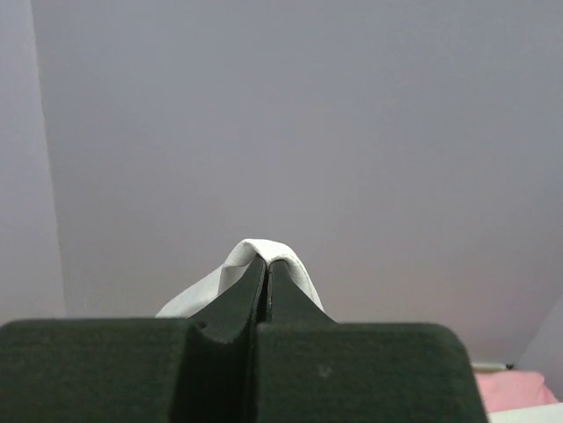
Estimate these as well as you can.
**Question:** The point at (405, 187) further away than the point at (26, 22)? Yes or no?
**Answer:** yes

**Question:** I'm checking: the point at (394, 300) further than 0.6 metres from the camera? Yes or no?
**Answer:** yes

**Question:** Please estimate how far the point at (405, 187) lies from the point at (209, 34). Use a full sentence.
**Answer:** The Euclidean distance from the point at (405, 187) to the point at (209, 34) measures 0.457 metres.

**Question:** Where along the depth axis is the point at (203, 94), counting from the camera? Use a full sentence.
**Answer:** The camera sees the point at (203, 94) at a depth of 0.577 metres.

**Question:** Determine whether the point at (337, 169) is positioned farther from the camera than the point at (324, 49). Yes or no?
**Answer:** yes

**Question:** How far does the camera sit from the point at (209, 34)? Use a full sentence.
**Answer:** The photo places the point at (209, 34) at a depth of 0.536 metres.

